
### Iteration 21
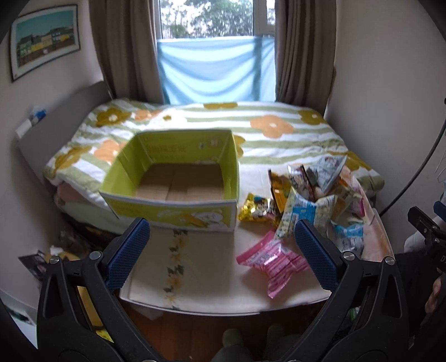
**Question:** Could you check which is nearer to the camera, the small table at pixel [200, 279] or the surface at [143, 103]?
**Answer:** small table at pixel [200, 279]


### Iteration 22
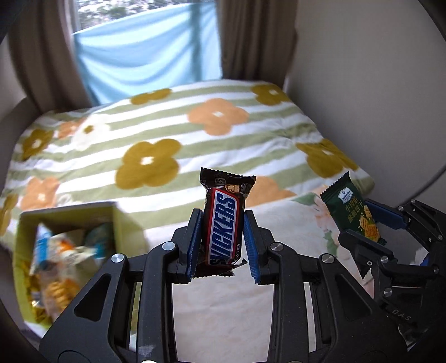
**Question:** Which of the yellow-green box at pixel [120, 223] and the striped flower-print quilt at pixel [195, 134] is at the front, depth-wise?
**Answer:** yellow-green box

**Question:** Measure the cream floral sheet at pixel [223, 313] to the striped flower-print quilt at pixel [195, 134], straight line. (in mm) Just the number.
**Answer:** 667

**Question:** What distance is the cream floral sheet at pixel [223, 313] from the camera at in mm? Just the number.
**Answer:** 215

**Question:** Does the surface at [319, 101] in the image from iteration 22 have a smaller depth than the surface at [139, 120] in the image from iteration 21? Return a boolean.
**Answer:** true

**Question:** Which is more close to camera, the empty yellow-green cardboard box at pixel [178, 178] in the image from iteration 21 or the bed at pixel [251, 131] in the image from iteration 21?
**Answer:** empty yellow-green cardboard box

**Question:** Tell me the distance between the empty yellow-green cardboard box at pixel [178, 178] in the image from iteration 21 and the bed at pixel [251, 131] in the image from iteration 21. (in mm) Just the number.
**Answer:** 673

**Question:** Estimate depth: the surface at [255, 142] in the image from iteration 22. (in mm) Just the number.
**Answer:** 725

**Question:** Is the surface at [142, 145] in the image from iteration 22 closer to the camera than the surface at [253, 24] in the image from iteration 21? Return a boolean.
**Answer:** true

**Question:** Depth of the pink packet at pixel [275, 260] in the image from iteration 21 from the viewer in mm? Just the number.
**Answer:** 274

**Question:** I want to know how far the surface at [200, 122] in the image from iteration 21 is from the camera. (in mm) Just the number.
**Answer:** 1130

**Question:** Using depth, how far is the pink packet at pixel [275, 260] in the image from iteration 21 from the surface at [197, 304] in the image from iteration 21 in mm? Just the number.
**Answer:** 176

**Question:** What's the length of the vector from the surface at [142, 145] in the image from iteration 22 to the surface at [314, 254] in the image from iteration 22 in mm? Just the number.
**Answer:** 733

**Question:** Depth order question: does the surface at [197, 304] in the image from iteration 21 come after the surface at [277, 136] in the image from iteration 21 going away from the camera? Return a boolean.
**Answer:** false

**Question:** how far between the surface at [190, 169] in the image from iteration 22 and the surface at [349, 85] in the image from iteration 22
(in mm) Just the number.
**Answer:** 875

